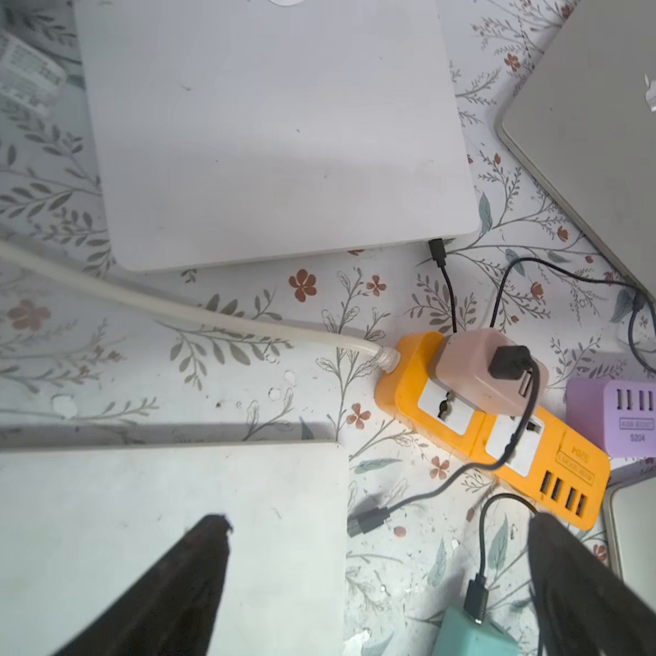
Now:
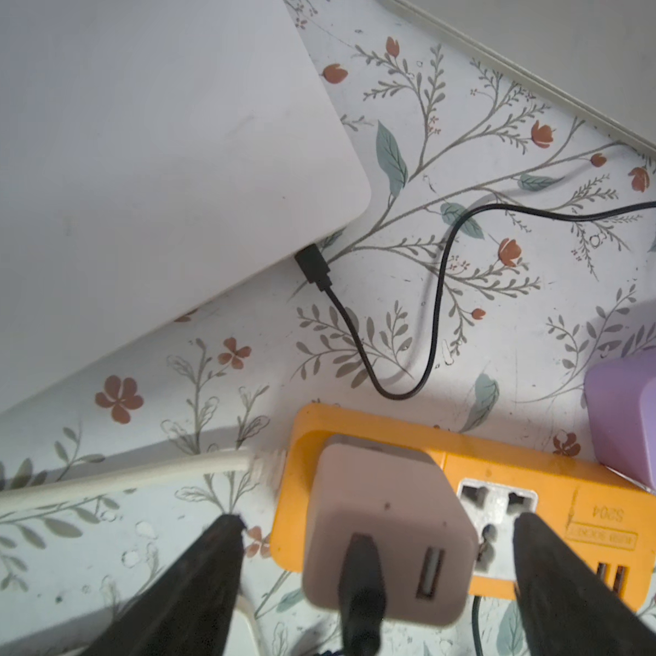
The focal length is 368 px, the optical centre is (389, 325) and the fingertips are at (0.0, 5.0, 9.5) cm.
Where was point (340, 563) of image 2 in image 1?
[491, 358]
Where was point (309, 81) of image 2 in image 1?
[462, 156]
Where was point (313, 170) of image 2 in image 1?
[454, 200]
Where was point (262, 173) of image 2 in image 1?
[429, 190]
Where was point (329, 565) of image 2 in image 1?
[486, 356]
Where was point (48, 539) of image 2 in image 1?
[227, 359]
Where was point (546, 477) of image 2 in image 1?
[549, 416]
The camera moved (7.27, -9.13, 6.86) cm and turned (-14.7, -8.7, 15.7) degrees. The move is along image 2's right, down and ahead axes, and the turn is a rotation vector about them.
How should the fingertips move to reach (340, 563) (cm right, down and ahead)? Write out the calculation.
Match in image 1: (491, 358)
Lens distortion: small
Corrected for the turn = (491, 358) rotated by (14.7, 8.7, -15.7) degrees = (549, 224)
Shift in y = 224 - 563 = -339 px
Pixels from centre = 224 - 325 = -101 px
Depth = (focal length * move down - pixels from centre * move ahead) / shift = (368 * (-9.13) - (-101) * 6.86) / (-339) = (-3359.84 - (-692.86)) / (-339) = -2666.98 / (-339) = 7.9 cm
Right of the camera ~ -1.0 cm
Down from the camera ~ 4.8 cm
Offset = (right, down, depth) - fingertips = (-1.0, 4.8, 7.9) - (0.0, 5.0, 9.5) = (-1.0, -0.2, -1.6) cm
Would the fingertips close on that exact spot? yes
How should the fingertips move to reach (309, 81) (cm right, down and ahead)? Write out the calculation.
Match in image 1: (462, 156)
Lens distortion: small
Corrected for the turn = (462, 156) rotated by (14.7, 8.7, -15.7) degrees = (466, -12)
Shift in x = 466 - 309 = 157 px
Pixels from centre = 466 - 389 = 77 px
Depth = (focal length * move right - pixels from centre * move ahead) / shift = (368 * 7.27 - 77 * 6.86) / 157 = (2675.36 - 528.22) / 157 = 2147.14 / 157 = 13.7 cm
Right of the camera ~ -3.0 cm
Down from the camera ~ -8.5 cm
Offset = (right, down, depth) - fingertips = (-3.0, -8.5, 13.7) - (0.0, 5.0, 9.5) = (-3.0, -13.5, 4.2) cm
Would the fingertips close on that exact spot? no
